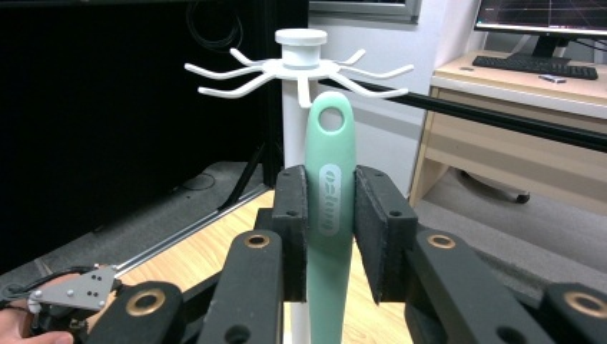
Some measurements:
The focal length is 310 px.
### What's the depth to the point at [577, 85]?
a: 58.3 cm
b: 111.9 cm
b

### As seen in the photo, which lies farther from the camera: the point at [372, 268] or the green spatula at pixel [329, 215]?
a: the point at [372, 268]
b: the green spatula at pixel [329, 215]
b

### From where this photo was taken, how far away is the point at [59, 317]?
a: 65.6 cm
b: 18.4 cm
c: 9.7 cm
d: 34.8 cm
d

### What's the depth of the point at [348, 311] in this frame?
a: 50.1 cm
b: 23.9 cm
a

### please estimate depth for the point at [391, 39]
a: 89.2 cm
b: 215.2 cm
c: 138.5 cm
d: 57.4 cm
c

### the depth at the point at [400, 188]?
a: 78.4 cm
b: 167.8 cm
b

